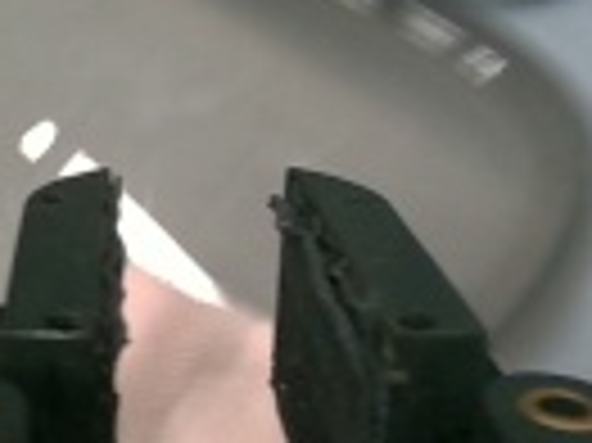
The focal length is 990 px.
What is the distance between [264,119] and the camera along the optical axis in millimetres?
172

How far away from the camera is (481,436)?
7.4 centimetres

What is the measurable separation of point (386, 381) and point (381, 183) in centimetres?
8.8

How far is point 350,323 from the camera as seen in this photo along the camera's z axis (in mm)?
86

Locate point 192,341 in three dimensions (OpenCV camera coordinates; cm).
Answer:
(-1.6, 1.8, 15.2)

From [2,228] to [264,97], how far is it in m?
0.051

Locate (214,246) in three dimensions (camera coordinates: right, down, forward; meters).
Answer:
(-0.014, 0.004, 0.160)

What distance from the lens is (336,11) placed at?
0.598 feet

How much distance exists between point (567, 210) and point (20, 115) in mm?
95

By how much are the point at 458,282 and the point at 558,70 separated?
0.042 metres

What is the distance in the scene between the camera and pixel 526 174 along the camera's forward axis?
161 millimetres

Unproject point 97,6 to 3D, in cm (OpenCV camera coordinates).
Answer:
(-3.9, -4.2, 18.9)

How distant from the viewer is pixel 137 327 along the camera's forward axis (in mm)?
153

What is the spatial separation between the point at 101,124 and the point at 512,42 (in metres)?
0.071

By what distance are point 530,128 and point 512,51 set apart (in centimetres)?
1.5

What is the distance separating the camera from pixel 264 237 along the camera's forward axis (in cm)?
16.0

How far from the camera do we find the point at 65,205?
95mm

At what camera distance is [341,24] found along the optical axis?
181 mm
